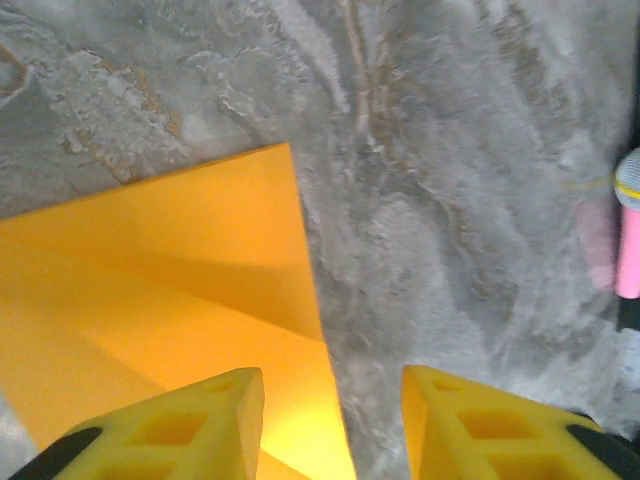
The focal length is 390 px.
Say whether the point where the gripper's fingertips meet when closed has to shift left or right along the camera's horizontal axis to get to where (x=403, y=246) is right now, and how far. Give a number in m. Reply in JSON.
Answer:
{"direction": "right", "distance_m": 0.036}

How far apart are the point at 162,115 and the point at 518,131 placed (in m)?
0.195

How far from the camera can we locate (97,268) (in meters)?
0.106

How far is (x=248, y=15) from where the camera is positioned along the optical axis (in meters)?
0.115

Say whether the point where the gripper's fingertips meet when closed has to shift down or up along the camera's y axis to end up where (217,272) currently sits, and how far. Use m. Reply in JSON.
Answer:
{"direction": "up", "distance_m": 0.025}

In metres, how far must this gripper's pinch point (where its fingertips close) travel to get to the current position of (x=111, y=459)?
0.049

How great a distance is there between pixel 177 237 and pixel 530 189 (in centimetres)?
22.1

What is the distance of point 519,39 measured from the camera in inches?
7.91

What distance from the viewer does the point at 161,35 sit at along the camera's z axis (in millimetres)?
103

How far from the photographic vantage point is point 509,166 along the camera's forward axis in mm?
226

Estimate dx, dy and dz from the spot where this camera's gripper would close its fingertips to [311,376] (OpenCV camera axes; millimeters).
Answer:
(-7, 23, 74)

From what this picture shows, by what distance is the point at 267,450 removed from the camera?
160 mm

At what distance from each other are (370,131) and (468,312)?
0.456 feet

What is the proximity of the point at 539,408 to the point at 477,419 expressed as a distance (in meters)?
0.011

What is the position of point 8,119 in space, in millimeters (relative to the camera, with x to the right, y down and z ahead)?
(-72, -28, 89)

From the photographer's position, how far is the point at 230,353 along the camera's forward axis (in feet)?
0.457

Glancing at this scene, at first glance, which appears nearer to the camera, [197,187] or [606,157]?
[197,187]

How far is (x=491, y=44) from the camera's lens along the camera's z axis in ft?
0.617

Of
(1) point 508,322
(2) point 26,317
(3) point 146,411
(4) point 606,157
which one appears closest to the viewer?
(3) point 146,411

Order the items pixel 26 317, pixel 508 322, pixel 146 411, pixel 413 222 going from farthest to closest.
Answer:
pixel 508 322 → pixel 413 222 → pixel 26 317 → pixel 146 411

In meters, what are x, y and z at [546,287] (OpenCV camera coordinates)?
(0.173, 0.037, 0.304)

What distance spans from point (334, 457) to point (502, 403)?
0.144 meters

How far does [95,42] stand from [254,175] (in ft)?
0.179

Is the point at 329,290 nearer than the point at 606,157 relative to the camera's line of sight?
Yes

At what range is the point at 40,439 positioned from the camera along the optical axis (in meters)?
0.109

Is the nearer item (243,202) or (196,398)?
(196,398)

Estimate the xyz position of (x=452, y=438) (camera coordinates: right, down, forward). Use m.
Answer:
(0.019, 0.030, 0.060)
